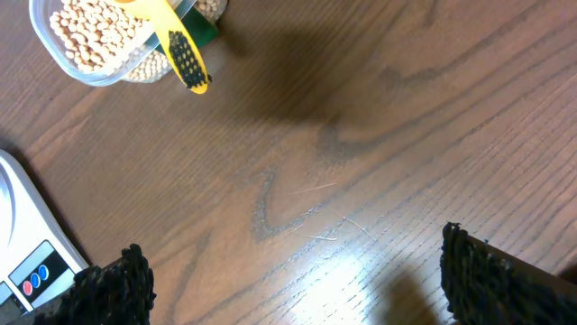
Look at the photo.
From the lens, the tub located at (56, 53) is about 23.1 centimetres away.
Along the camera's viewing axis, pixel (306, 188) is 25.6 centimetres out.
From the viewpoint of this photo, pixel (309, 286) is 25.4 centimetres away.
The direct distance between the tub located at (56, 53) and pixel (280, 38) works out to 18.4 centimetres.
